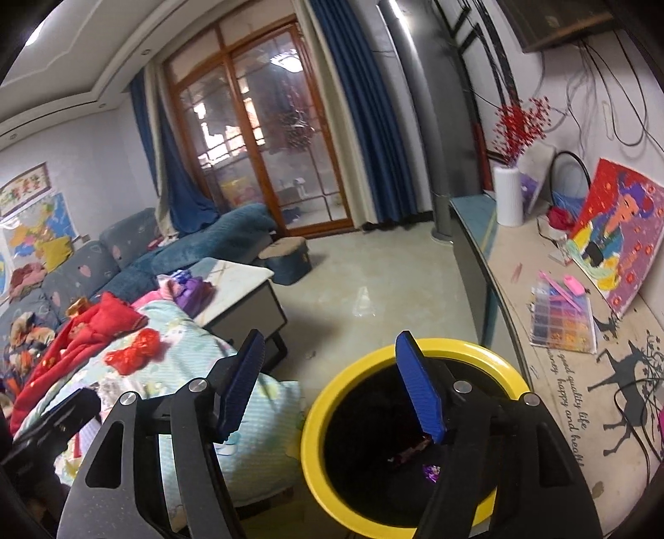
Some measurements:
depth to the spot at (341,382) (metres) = 0.32
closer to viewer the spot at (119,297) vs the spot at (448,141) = spot at (448,141)
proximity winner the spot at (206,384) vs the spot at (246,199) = spot at (206,384)
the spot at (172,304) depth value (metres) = 0.57
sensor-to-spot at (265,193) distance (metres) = 2.43
